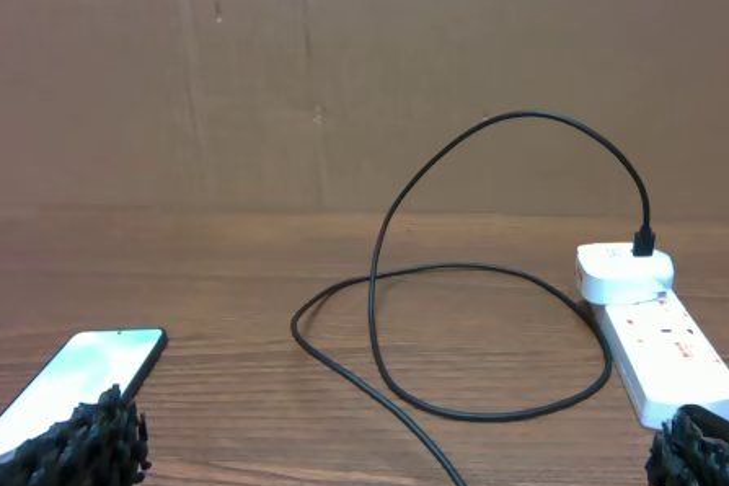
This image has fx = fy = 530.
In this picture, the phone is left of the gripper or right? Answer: left
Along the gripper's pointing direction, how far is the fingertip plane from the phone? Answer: 242 millimeters
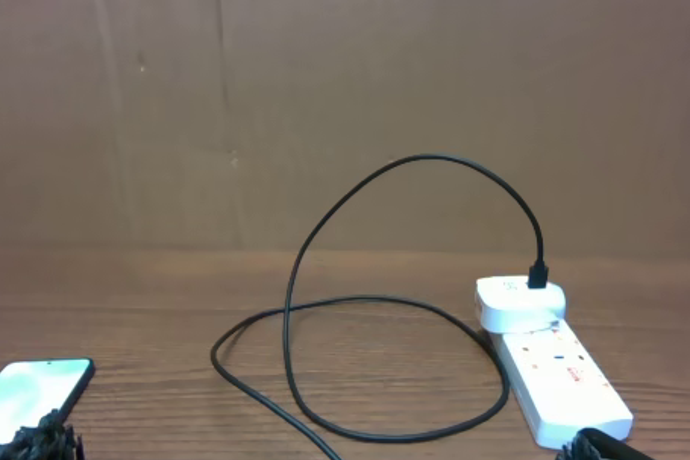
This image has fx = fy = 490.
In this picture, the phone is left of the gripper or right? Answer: left
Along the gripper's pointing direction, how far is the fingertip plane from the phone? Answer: 239 millimeters
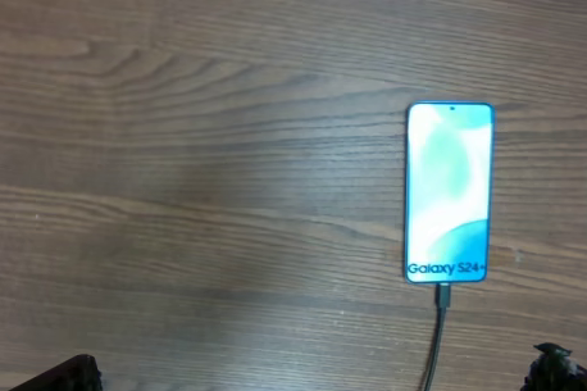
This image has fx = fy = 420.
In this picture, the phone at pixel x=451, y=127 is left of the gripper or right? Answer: right
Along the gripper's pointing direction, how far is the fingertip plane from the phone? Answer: 288 millimeters
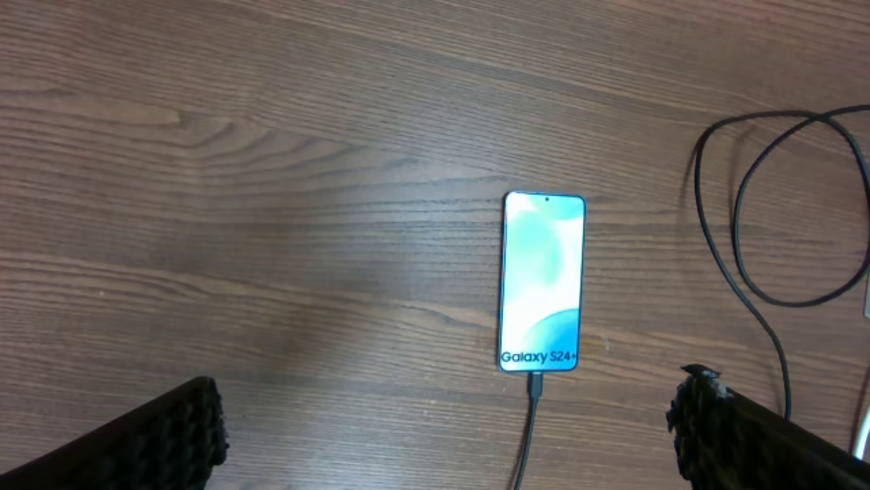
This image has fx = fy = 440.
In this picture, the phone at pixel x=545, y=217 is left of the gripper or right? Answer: right
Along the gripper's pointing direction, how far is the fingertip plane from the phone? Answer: 287 millimeters
